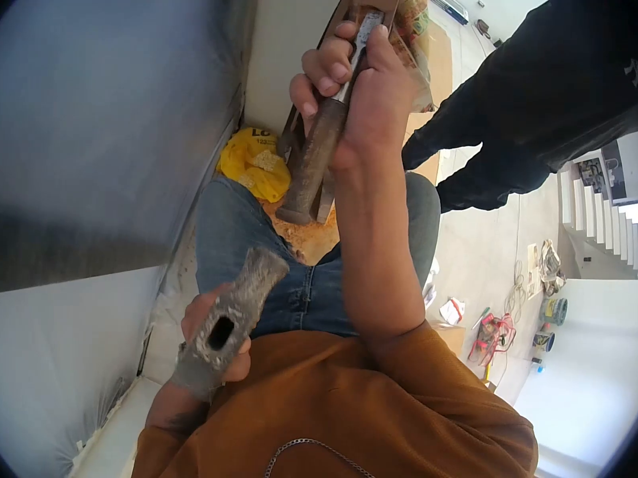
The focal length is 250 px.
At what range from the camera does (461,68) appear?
5.033 feet

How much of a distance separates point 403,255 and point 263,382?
0.207 metres

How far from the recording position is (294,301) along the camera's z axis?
1.404 ft

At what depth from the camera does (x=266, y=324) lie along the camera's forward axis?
1.282 ft

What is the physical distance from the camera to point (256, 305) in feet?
0.384

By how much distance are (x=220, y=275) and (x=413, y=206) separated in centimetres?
40.5

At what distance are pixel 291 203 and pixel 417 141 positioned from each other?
2.882ft

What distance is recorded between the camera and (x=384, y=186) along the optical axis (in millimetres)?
186

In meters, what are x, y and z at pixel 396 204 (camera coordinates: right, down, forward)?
(0.066, -0.029, 0.199)

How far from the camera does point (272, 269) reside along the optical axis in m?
0.125

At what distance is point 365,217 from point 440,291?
1322mm

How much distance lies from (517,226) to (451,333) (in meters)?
1.459

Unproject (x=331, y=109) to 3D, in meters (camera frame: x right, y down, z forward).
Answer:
(0.009, -0.089, 0.152)

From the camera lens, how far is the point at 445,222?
131.5 cm

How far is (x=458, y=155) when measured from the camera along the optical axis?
137.7 cm

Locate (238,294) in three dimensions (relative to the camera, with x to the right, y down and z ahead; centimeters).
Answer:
(-4.0, 2.8, 11.4)

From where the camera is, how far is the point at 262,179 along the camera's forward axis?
1001 mm
